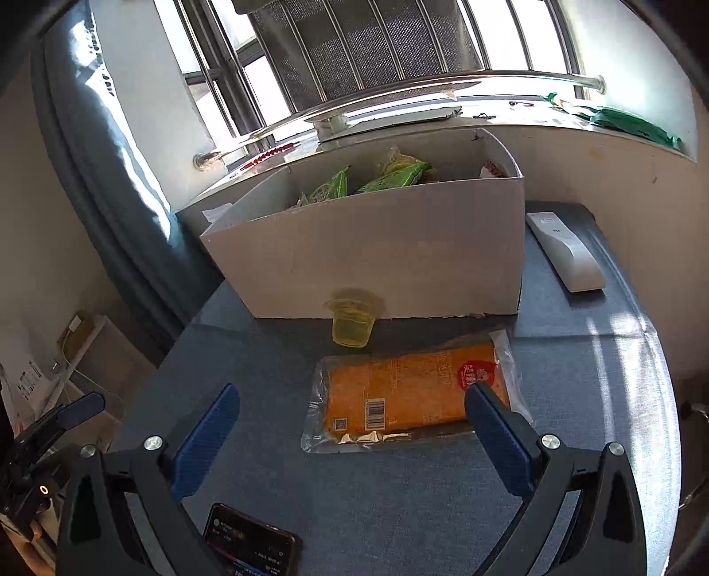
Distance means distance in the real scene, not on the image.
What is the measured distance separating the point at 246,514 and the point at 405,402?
5.53 inches

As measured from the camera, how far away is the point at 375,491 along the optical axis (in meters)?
0.143

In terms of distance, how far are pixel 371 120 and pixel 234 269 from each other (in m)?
0.588

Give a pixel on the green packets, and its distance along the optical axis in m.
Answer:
(395,174), 0.268 m

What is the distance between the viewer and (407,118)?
44.0 cm

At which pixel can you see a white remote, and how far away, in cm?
(565, 250), 20.0 cm

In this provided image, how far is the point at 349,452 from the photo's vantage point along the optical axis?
0.552 ft

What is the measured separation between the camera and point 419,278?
8.08 inches

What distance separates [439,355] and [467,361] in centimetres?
2.2

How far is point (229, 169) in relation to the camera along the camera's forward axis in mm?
829

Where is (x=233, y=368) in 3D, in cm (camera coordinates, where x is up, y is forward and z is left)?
(-6.6, 26.5, 12.2)

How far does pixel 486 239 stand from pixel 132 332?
104.3cm

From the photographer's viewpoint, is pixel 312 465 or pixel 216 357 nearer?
pixel 312 465

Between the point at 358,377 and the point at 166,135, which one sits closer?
the point at 358,377

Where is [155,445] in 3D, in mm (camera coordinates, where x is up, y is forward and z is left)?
(-43, 60, 60)

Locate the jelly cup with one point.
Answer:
(352, 321)

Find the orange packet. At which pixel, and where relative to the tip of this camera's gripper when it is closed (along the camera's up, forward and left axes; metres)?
(411,392), offset (-0.022, 0.045, -0.041)

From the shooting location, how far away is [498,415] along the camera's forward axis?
0.079m

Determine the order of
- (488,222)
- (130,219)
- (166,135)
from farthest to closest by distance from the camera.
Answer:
(166,135), (130,219), (488,222)

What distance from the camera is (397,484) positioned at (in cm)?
14.2

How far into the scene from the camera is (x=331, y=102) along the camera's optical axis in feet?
2.214

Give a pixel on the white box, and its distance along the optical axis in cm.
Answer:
(399,256), 19.6 cm
